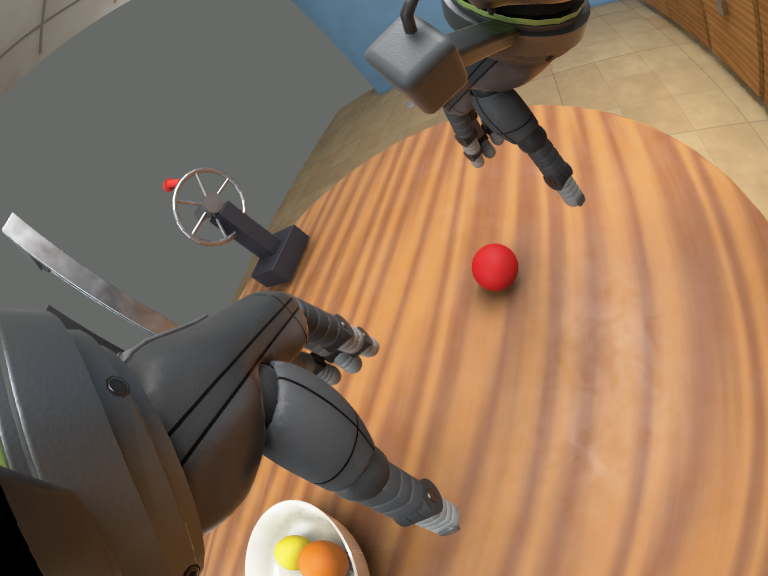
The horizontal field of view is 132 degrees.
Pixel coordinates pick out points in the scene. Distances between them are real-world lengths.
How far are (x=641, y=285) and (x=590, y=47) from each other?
2.555m

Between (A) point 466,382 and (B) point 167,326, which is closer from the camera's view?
(A) point 466,382

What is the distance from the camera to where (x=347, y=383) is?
1.424 ft

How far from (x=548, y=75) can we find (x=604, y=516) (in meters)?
2.478

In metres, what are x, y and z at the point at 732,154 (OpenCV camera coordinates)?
(1.435, -0.550, 0.753)

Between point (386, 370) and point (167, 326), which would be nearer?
point (386, 370)

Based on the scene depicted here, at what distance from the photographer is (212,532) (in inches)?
17.13

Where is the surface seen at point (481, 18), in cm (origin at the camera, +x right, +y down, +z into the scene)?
(3.7, -10.2, 9.4)

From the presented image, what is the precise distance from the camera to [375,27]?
2.816 metres

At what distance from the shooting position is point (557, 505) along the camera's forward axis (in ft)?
0.683

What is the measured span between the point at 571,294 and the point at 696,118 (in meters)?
1.623

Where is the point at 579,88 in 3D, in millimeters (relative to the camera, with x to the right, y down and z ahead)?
(1178, -1202, 1524)

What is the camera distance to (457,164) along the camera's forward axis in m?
0.537

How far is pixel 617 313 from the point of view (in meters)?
0.259

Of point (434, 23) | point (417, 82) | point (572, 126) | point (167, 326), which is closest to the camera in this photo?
point (417, 82)

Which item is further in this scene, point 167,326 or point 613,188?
point 167,326

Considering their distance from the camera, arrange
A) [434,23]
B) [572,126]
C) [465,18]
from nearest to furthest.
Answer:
[465,18]
[572,126]
[434,23]

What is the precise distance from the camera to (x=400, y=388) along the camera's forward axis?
37.7 cm

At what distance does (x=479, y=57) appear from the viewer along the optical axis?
0.275ft

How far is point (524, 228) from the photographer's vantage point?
381 millimetres

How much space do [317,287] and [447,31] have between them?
135.49 inches

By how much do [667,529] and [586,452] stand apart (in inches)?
4.05

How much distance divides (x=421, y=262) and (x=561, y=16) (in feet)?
1.273
